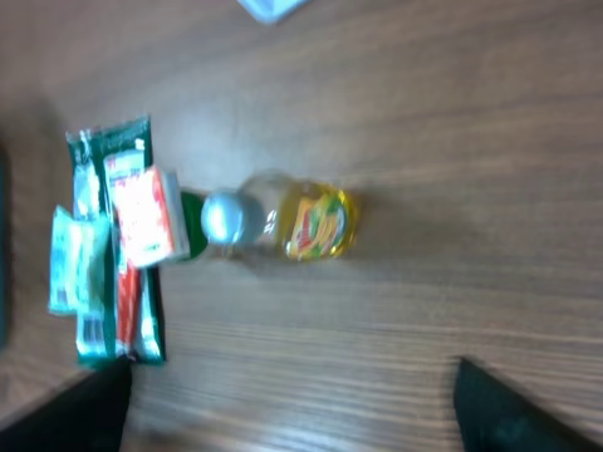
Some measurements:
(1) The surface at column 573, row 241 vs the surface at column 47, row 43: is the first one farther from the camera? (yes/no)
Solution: no
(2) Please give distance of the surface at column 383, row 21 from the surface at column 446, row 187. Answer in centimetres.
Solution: 15.5 centimeters
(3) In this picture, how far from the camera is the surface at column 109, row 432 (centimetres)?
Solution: 8.0 centimeters
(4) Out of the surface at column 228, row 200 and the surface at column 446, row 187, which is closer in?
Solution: the surface at column 228, row 200
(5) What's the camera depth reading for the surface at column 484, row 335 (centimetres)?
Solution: 31.3 centimeters
